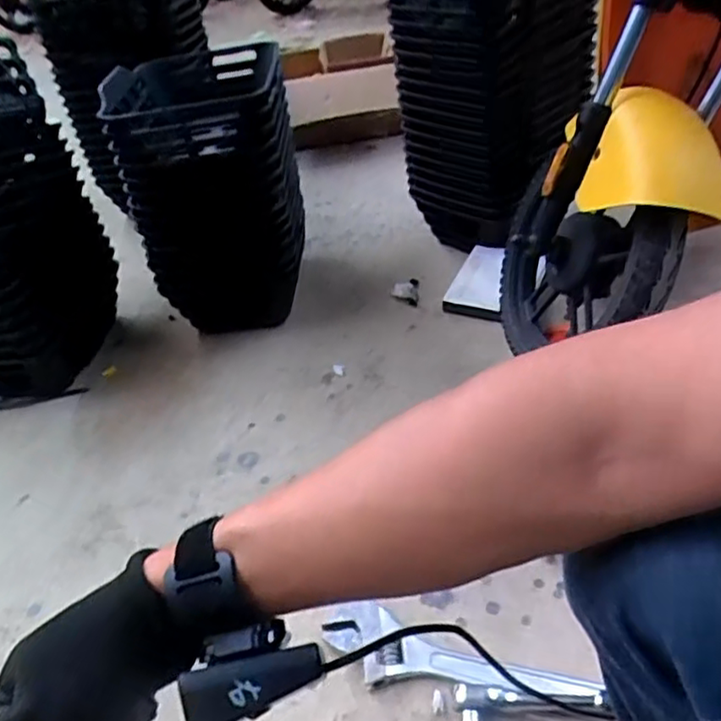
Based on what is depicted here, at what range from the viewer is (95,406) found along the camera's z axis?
108.9 centimetres

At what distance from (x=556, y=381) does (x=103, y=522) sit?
82.8 cm

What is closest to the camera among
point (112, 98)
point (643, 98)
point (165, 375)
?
point (643, 98)

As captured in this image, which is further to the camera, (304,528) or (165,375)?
(165,375)

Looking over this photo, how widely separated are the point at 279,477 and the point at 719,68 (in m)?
0.82

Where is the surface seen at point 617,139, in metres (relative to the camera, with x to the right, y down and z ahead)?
(0.352, -0.304, 0.883)

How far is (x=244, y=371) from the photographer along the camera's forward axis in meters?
1.14

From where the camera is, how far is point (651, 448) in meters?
0.24

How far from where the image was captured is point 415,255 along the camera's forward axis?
1441 millimetres

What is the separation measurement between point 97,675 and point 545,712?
490mm

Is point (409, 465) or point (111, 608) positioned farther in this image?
point (111, 608)

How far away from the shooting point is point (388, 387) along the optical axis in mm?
1066

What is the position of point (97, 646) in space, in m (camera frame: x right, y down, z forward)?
(-0.125, 0.136, 0.306)

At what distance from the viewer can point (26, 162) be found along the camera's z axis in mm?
1025

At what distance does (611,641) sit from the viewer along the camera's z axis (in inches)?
12.13

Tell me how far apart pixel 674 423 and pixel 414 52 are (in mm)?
1101

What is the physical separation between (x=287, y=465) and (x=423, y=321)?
426mm

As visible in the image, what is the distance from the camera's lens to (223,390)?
1104 mm

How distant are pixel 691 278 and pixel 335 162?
0.91 metres

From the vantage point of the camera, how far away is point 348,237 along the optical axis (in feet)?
4.91

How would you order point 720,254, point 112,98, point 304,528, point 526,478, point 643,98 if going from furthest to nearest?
point 720,254, point 112,98, point 643,98, point 304,528, point 526,478

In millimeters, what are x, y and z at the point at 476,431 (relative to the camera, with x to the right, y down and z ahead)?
(48, 29, 263)

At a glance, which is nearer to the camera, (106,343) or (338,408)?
(338,408)
